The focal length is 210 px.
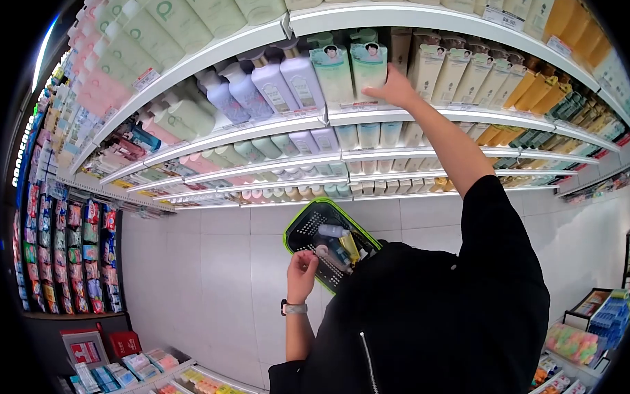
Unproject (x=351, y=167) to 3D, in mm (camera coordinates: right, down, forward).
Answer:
(184, -150, 1063)

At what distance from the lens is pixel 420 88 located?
1.429 ft

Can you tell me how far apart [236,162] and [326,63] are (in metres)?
0.63

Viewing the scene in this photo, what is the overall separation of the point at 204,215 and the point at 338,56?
174.9 cm

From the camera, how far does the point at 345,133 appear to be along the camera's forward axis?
713 mm

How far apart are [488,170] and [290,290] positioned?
521mm

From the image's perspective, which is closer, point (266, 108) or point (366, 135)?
point (266, 108)

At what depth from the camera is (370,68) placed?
40.2 centimetres

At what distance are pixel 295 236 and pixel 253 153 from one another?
57.6 cm

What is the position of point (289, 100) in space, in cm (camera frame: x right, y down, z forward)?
(-7.0, -25.4, 51.4)

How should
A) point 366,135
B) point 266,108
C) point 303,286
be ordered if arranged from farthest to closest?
point 366,135, point 266,108, point 303,286

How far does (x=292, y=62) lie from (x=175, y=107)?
0.39 metres

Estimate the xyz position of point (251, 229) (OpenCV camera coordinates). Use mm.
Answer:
(-502, 258, 1618)

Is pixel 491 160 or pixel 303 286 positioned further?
pixel 491 160

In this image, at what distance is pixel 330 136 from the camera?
0.73 m

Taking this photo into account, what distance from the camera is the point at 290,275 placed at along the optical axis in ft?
1.68

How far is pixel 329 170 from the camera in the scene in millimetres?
1083

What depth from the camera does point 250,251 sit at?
158.2 centimetres

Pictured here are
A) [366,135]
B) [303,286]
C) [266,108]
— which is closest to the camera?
[303,286]

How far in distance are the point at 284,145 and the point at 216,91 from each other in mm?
346

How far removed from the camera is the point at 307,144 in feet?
2.54

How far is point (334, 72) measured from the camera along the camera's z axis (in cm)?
42.0
